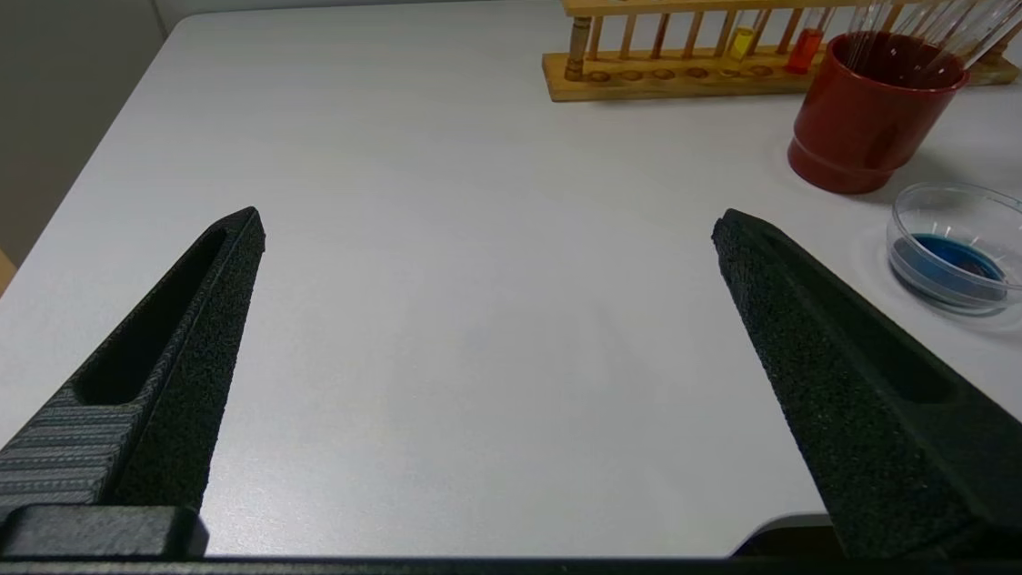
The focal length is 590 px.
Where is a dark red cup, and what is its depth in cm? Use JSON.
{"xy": [873, 107], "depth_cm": 37.9}
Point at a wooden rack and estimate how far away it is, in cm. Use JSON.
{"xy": [590, 73], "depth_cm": 53.3}
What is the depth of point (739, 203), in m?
0.416
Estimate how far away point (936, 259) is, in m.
0.341
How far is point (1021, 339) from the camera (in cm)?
33.5
